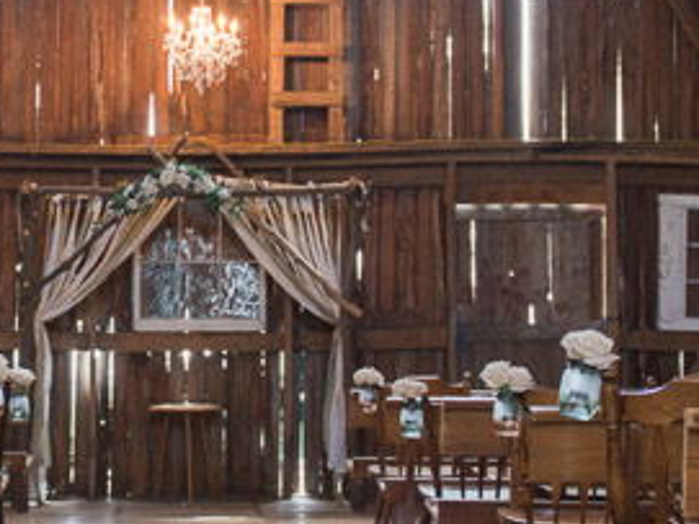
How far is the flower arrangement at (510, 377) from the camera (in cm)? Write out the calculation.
Edges: (479, 375), (533, 378)
Actual span ≈ 20.8 cm
Span in the image = √((533 - 479)² + (378 - 375)²) = 54 px
Focal length ≈ 1580 px
Depth = focal length × actual span / span in the image = 1580 × 20.8 / 54 = 608.6 cm
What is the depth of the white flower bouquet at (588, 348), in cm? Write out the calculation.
Edges: (559, 339), (618, 356)
Actual span ≈ 20.4 cm
Span in the image = √((618 - 559)² + (356 - 339)²) = 61 px
Depth = focal length × actual span / span in the image = 1580 × 20.4 / 61 = 528.4 cm
